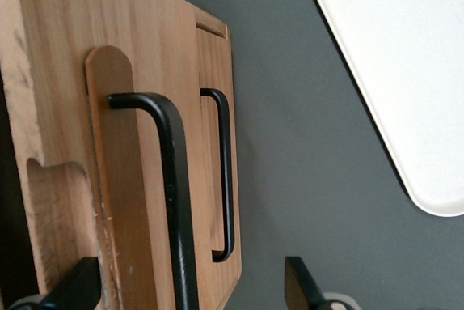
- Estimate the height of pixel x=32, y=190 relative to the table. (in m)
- 0.306 m.
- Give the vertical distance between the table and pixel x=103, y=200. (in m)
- 0.280 m.
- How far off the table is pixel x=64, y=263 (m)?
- 0.299 m.
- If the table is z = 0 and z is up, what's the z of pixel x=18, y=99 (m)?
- 0.305 m.
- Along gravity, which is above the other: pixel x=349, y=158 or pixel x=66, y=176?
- Pixel x=66, y=176.
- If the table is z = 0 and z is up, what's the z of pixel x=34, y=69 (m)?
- 0.302 m.
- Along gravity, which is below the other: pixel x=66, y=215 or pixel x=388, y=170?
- Pixel x=388, y=170.
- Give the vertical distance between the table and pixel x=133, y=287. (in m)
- 0.271 m.
